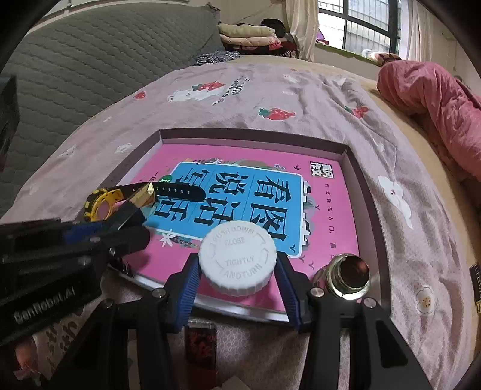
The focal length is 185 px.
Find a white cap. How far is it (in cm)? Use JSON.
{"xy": [237, 258], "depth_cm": 10.7}
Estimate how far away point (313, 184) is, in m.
0.206
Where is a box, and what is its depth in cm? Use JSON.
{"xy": [256, 132], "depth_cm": 24.4}
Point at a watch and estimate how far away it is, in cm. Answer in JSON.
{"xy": [101, 204], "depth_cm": 16.0}
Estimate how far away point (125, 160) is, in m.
0.217
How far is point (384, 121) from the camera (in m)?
0.280
